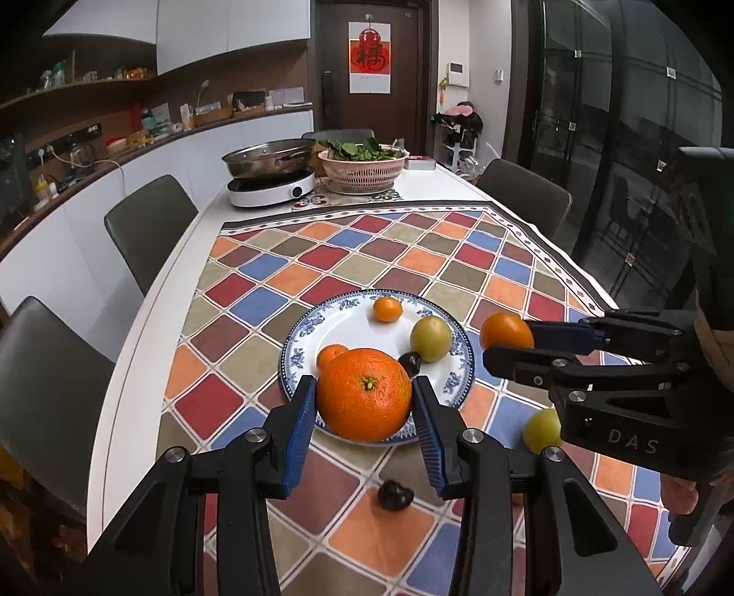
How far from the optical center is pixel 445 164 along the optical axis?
193.1cm

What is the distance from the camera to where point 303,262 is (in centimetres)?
46.7

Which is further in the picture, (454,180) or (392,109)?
(392,109)

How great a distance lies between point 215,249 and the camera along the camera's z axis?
0.518m

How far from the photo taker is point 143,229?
0.583 m

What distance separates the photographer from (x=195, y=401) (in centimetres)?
27.0

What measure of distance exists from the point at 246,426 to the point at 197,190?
1.871 m

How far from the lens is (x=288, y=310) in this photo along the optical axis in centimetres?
38.2

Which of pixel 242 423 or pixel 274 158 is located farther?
pixel 274 158

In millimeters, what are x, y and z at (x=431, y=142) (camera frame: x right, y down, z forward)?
(550, -1372, 1950)

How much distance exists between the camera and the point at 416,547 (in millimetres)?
170

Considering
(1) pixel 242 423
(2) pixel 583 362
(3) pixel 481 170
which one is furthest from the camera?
(3) pixel 481 170

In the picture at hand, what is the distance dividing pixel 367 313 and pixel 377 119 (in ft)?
7.177

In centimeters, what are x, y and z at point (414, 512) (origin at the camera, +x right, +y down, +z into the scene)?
(4.3, 17.2, 19.4)

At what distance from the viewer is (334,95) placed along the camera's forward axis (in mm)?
1701

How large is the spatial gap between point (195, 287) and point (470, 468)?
49.0 cm

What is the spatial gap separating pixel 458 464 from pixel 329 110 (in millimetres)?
2365

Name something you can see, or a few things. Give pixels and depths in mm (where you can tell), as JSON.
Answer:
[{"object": "hotpot cooker", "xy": [270, 184], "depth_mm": 629}, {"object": "blue-and-white plate", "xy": [293, 354], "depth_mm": 310}, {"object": "green fruit", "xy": [542, 428], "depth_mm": 206}, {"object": "green-yellow fruit", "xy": [431, 338], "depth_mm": 290}, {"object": "dark fruit", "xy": [395, 494], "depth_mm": 188}, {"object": "dark plum", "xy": [409, 362]}]
